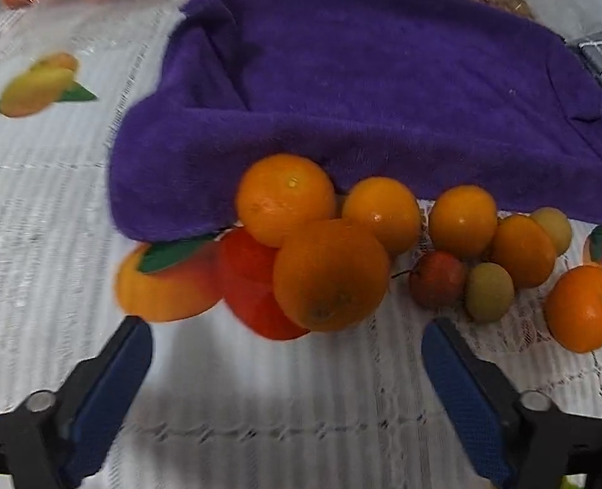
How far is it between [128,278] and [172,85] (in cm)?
8.4

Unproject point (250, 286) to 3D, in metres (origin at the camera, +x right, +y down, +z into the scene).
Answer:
(-0.020, 0.017, 0.152)

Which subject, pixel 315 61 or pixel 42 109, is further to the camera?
pixel 315 61

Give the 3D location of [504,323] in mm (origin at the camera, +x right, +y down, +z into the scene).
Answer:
(94, 38, 160)

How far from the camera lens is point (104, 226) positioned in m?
0.15

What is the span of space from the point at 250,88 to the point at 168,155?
0.09m

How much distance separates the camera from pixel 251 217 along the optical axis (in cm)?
14.7

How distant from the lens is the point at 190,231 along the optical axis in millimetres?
156

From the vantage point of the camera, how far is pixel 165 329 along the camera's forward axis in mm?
137

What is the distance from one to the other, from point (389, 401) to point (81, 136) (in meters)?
0.19

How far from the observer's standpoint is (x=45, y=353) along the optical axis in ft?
0.40

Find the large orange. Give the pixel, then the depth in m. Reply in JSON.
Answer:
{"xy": [329, 274], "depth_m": 0.125}

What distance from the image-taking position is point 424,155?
16.3 cm

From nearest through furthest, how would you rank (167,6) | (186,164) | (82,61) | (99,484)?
(99,484) < (186,164) < (82,61) < (167,6)

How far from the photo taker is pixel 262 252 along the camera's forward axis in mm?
160

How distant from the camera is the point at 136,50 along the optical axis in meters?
0.22

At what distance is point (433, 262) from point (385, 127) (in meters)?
0.06

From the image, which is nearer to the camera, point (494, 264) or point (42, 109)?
point (494, 264)
